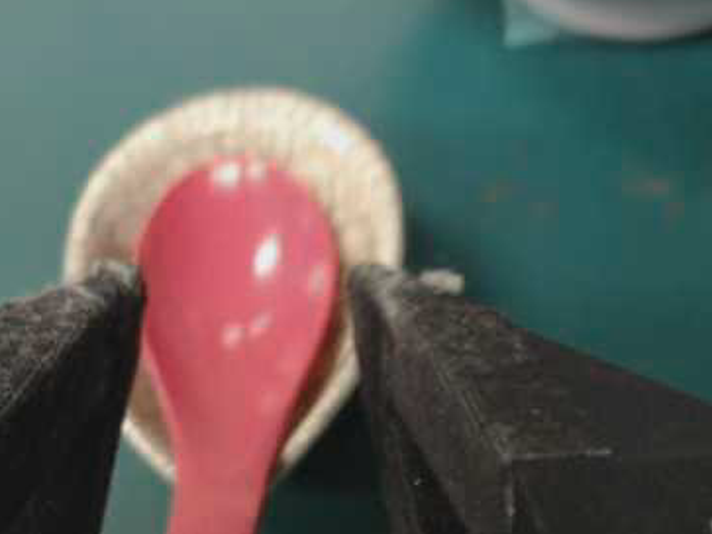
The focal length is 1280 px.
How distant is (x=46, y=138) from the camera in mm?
290

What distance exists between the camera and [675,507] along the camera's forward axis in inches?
3.32

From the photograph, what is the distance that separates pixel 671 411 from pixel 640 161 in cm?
17.2

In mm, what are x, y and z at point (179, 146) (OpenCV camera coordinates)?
(-34, -23, 246)

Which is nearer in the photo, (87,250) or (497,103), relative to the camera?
(87,250)

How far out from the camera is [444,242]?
10.11 inches

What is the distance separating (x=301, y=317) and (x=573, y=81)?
0.324ft

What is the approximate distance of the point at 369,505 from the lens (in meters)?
0.220

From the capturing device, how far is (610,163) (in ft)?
0.874

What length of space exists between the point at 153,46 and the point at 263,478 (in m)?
0.148

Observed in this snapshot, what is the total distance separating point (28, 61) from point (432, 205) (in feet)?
0.369

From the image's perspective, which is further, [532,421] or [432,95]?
[432,95]

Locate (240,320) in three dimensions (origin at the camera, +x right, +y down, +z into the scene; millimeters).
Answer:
(-20, 9, 222)

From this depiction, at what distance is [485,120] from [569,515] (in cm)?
20.1

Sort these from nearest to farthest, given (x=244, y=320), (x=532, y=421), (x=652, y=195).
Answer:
(x=532, y=421)
(x=244, y=320)
(x=652, y=195)

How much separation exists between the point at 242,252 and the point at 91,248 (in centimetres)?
2.8

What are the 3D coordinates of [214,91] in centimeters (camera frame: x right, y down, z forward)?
(-3.3, -4.1, 29.4)

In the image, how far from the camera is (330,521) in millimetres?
219

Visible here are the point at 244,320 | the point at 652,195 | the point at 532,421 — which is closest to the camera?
the point at 532,421

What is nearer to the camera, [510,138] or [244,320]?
[244,320]

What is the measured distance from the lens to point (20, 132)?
0.958 feet

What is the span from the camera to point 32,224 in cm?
27.2

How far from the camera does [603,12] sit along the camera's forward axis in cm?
27.8
